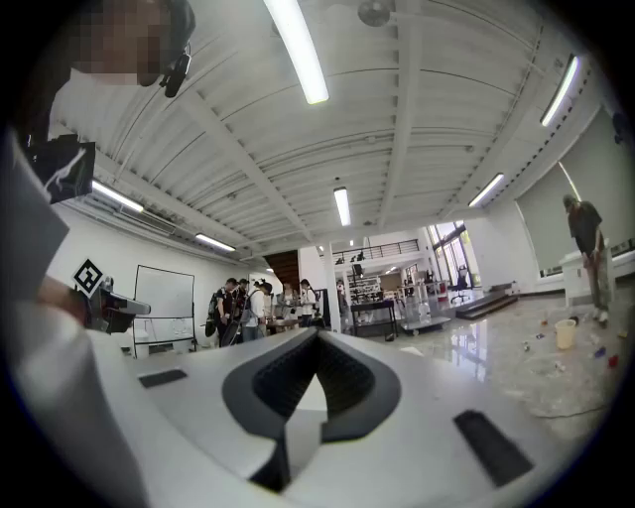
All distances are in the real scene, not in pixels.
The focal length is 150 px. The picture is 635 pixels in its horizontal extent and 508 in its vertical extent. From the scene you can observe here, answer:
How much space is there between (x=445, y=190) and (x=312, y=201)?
2.911 m

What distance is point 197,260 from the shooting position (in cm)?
376.1

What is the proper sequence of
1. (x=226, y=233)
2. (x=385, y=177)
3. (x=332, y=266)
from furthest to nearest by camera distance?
(x=332, y=266) → (x=226, y=233) → (x=385, y=177)

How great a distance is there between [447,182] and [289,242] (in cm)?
427.6

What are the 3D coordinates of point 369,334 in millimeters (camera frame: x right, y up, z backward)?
(1382, -2180, -3427)

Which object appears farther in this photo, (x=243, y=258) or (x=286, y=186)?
(x=243, y=258)

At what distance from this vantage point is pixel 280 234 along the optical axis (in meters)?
3.631

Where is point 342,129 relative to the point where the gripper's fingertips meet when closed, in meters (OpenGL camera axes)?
(0.314, 1.448, -1.314)

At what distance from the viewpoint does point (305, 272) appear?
15.043 feet

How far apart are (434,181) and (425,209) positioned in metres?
1.224

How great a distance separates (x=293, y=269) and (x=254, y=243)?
1.675 m

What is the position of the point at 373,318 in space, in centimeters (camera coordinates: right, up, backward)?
(145.8, -173.6, -344.5)

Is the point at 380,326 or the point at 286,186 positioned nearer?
the point at 286,186

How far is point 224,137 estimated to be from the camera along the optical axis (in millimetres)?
1234

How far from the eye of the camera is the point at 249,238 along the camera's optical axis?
13.318 ft

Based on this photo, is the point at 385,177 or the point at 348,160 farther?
the point at 385,177

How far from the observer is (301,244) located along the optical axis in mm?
4410

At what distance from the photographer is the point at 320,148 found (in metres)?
1.669

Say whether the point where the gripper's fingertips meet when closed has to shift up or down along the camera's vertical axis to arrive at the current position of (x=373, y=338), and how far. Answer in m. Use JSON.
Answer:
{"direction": "down", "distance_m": 2.032}

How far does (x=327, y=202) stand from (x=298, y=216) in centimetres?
77.1

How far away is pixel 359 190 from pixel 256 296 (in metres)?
2.550

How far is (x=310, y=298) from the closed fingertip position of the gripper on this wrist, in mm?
3238

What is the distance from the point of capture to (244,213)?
2.899m

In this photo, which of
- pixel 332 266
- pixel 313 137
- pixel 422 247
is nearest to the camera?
pixel 313 137

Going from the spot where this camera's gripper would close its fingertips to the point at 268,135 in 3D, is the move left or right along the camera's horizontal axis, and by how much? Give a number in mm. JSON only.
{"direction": "left", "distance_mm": 540}

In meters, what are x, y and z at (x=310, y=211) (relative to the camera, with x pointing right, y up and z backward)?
(-0.130, 0.837, -3.141)

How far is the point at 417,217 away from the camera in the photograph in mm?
3690
